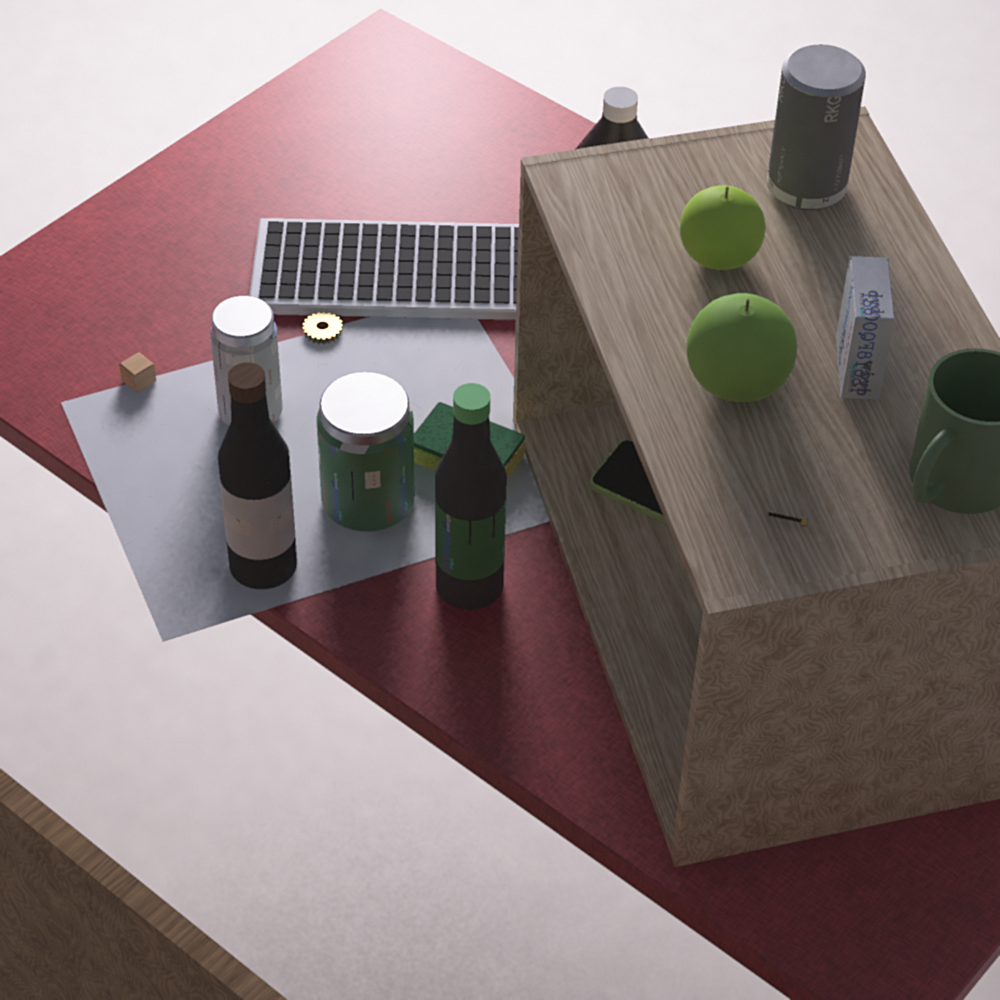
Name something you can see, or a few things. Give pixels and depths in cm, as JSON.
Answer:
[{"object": "can", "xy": [815, 126], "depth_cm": 179.2}, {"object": "jar", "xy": [242, 342], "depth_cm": 202.6}]

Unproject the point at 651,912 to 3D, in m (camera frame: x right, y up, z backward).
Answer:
(0.179, -0.488, -2.696)

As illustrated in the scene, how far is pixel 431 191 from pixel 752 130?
51.0 centimetres

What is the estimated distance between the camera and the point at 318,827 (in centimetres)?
276.9

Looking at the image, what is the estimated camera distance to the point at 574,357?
207.1 cm

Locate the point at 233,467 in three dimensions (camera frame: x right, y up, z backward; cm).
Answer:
(-22.0, 2.7, -188.0)

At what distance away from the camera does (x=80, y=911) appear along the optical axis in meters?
1.71

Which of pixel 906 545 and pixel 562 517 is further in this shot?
pixel 562 517

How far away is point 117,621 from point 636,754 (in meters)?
1.27

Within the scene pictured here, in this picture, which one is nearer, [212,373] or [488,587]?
[488,587]

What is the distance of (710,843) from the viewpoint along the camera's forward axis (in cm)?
178.6

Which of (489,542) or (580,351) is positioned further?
(580,351)

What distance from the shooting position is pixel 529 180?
6.178 ft

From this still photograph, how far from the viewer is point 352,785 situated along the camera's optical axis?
2.81 m

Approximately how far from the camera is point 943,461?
160.8 cm

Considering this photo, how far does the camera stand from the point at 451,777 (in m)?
2.82

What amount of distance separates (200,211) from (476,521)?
23.85 inches

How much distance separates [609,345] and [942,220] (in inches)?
76.11
